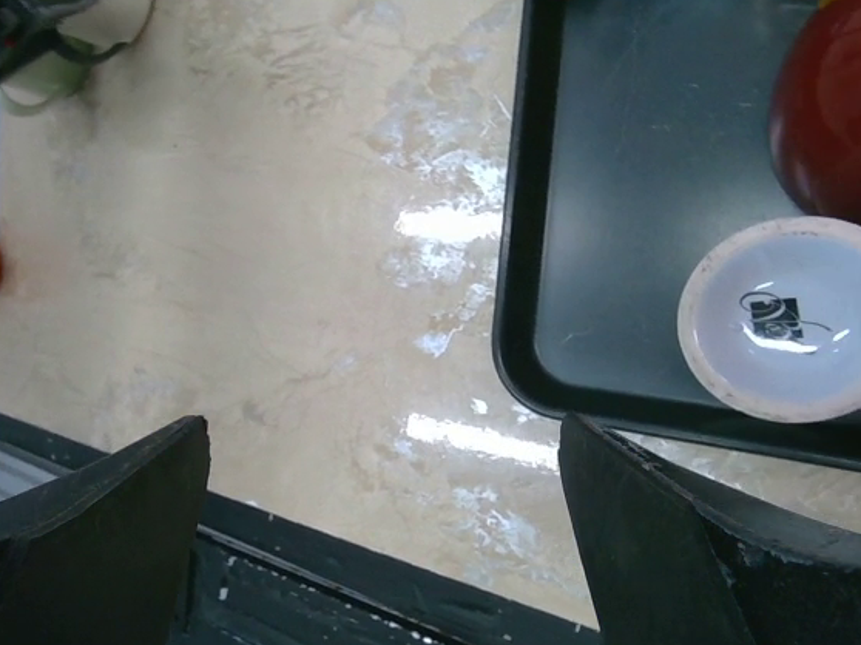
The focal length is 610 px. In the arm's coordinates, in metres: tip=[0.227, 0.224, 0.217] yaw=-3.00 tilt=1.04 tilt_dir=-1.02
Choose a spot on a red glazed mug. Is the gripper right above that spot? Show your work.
Red glazed mug: at (818, 116)
Spot straight below the gripper: (598, 401)
Gap right in the picture: about 0.094 m
Gap up in the picture: about 0.110 m
Picture right, in the arm's axes = (cos(yaw), sin(yaw)) = (cos(-3.00), sin(-3.00)) = (-0.990, -0.141)
Picture up, in the arm's axes = (-sin(yaw), cos(yaw)) = (0.141, -0.990)
Move = gap right * picture right + gap up * picture up = 0.094 * (-0.990, -0.141) + 0.110 * (0.141, -0.990) = (-0.078, -0.122) m
Target = tip + move = (0.227, 0.224) + (-0.078, -0.122) = (0.149, 0.102) m
Length of the move = sqrt((-0.078)^2 + (-0.122)^2) = 0.145 m
Lined up (within 0.02 m)? 0.145 >= 0.02, so no
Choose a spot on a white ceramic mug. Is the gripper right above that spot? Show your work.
White ceramic mug: at (773, 304)
Spot straight below the gripper: (598, 401)
Gap right in the picture: about 0.080 m
Gap up in the picture: about 0.037 m
Picture right, in the arm's axes = (cos(yaw), sin(yaw)) = (cos(-3.00), sin(-3.00)) = (-0.990, -0.141)
Picture up, in the arm's axes = (-sin(yaw), cos(yaw)) = (0.141, -0.990)
Move = gap right * picture right + gap up * picture up = 0.080 * (-0.990, -0.141) + 0.037 * (0.141, -0.990) = (-0.074, -0.048) m
Target = tip + move = (0.227, 0.224) + (-0.074, -0.048) = (0.153, 0.176) m
Length of the move = sqrt((-0.074)^2 + (-0.048)^2) = 0.088 m
Lined up (within 0.02 m)? 0.088 >= 0.02, so no
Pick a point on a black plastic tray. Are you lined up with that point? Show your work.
Black plastic tray: at (641, 161)
Spot straight below the gripper: (598, 401)
Gap right in the picture: about 0.023 m
Gap up in the picture: about 0.121 m
Picture right, in the arm's axes = (cos(yaw), sin(yaw)) = (cos(-3.00), sin(-3.00)) = (-0.990, -0.141)
Picture up, in the arm's axes = (-sin(yaw), cos(yaw)) = (0.141, -0.990)
Move = gap right * picture right + gap up * picture up = 0.023 * (-0.990, -0.141) + 0.121 * (0.141, -0.990) = (-0.006, -0.123) m
Target = tip + move = (0.227, 0.224) + (-0.006, -0.123) = (0.221, 0.101) m
Length of the move = sqrt((-0.006)^2 + (-0.123)^2) = 0.123 m
Lined up (within 0.02 m)? 0.123 >= 0.02, so no
